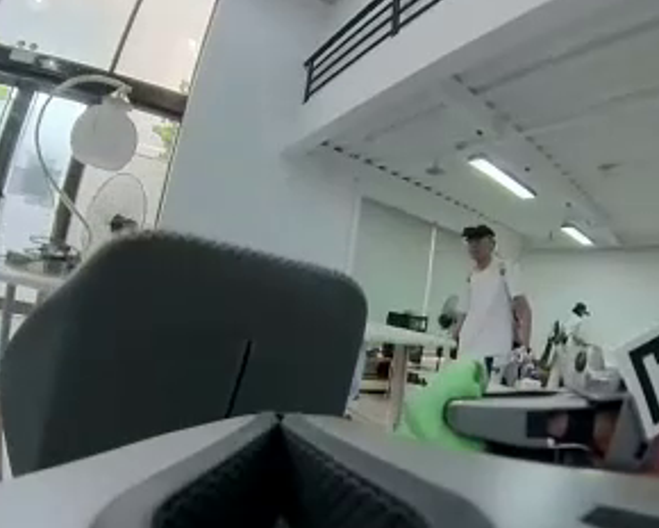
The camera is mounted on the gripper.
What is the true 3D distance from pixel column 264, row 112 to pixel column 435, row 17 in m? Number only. 2.27
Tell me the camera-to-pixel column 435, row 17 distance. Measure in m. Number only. 2.14
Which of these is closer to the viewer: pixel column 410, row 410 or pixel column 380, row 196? pixel column 410, row 410
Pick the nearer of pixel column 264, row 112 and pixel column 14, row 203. pixel column 14, row 203
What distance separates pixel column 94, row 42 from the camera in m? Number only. 2.86
